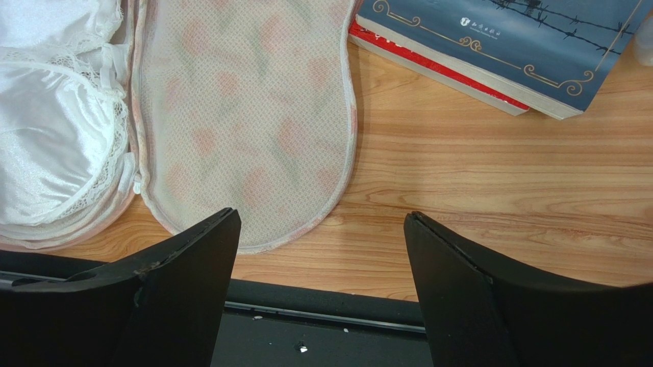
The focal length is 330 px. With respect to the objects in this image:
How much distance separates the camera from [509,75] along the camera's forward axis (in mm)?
189

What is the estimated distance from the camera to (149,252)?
3.74 inches

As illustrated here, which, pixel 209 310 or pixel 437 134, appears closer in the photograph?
pixel 209 310

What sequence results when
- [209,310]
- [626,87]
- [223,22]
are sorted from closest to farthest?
[209,310], [626,87], [223,22]

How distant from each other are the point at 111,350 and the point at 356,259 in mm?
197

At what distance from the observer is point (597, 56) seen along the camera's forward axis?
178 mm

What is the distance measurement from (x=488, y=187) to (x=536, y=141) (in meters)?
0.043

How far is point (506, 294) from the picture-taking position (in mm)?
66

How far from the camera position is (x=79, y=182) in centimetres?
26.3

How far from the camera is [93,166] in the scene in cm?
26.3

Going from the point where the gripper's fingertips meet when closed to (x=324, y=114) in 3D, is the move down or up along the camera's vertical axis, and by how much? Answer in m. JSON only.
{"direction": "up", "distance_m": 0.069}

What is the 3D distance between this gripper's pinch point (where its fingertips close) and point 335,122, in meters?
0.118

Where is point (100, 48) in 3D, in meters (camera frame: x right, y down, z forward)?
(-0.186, -0.113, 0.274)

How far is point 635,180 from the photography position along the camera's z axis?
0.208 meters

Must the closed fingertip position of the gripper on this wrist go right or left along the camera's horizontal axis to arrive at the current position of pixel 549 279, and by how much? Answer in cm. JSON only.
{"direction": "right", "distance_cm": 5.1}

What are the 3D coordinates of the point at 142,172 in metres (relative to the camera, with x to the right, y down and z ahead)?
(-0.150, -0.008, 0.272)

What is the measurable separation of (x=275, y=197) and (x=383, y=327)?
12.8cm

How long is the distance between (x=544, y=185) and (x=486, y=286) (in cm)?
18.5

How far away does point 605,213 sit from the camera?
0.212 m

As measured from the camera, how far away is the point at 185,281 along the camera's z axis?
95 mm

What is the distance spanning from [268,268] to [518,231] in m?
0.185

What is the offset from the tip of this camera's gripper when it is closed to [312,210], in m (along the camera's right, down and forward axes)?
(-0.006, 0.005, 0.103)

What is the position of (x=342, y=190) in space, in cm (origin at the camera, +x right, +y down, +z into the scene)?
(1.5, 0.6, 24.7)

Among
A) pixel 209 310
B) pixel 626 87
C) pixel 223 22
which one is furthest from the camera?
pixel 223 22
